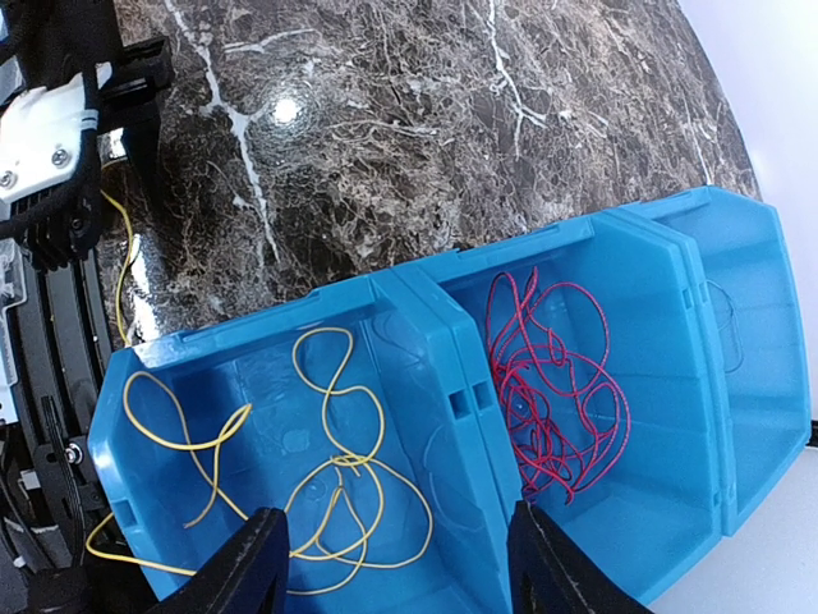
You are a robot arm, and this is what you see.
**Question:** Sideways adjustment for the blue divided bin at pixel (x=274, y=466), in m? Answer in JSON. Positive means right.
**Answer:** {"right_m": -0.076}

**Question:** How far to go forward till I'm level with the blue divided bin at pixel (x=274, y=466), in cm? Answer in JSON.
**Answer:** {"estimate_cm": 12.1}

